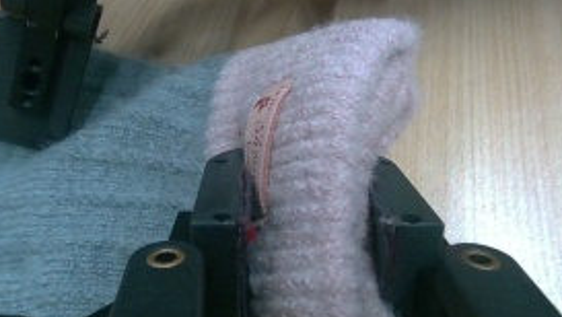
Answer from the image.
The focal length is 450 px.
Question: Could you check which is nearer to the camera, the small sewn-in label at pixel <266, 141> or the spot at pixel <58, 114>?
Answer: small sewn-in label at pixel <266, 141>

Question: I'd like to know the distance between the small sewn-in label at pixel <266, 141> and the spot at pixel <476, 95>. Answer in inches. A rough figure will do.
Answer: 4

Question: Distance of the spot at pixel <558, 44> from the lens? Answer in inches. A rough figure will do.
Answer: 6

Question: What depth does the camera see the spot at pixel <71, 258> at? Answer in inches. A rough figure will do.
Answer: 4

Question: does the spot at pixel <165, 91> sit further than 12 inches away from the lens
Return a boolean.
Answer: False

Question: Range to the spot at pixel <122, 190>? Answer in inches. A rough figure will do.
Answer: 5

